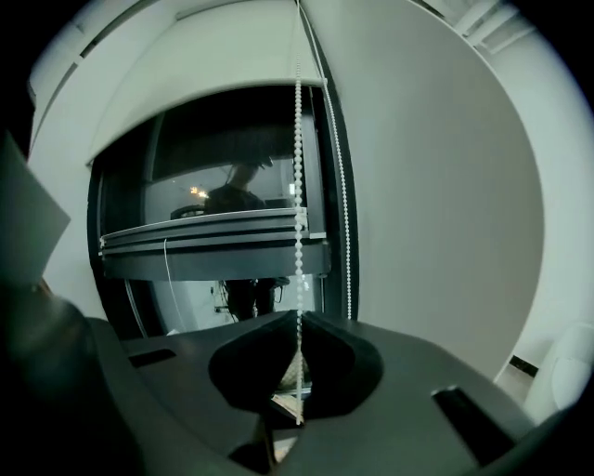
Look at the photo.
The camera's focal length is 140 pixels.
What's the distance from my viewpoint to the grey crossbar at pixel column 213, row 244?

That's 25.1 centimetres.

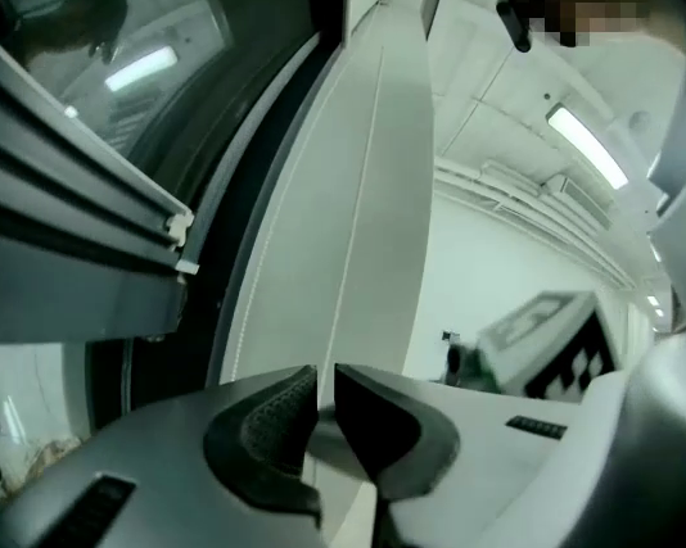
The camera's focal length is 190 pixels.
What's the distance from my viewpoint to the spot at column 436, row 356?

That's 175.2 centimetres.

